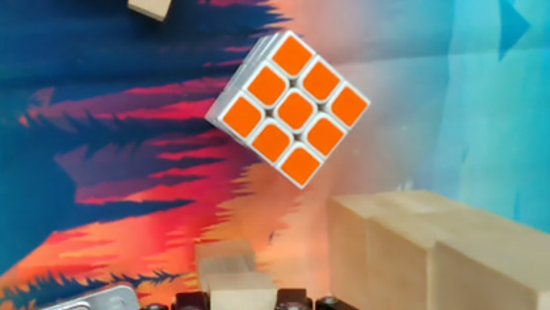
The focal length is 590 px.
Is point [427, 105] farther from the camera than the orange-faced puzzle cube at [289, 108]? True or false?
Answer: true
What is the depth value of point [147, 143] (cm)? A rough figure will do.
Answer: ~32cm
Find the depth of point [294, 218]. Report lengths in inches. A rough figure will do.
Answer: ~14in
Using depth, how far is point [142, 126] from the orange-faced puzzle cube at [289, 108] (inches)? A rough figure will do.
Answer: ~3in
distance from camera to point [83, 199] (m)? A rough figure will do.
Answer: ~0.32m
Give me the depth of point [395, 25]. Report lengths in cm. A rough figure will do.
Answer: ~35cm
